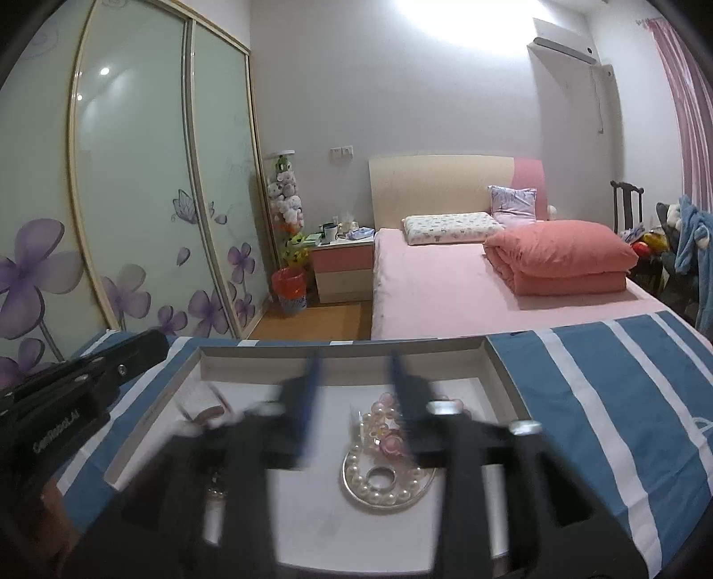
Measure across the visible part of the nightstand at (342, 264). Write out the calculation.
True span ≈ 43.5 cm
Edge pixels: (341, 239), (345, 301)
Apparent span = sqrt((345 - 341)^2 + (301 - 239)^2) = 62 px
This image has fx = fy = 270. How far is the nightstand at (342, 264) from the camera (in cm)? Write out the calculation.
Distance from the camera = focal length * true span / apparent span = 270 * 43.5 / 62 = 189.4 cm
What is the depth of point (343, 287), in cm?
189.4
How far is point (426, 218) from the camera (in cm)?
176.6
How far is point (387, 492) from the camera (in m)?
0.138
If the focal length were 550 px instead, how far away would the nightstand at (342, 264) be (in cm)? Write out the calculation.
Distance from the camera = focal length * true span / apparent span = 550 * 43.5 / 62 = 385.9 cm
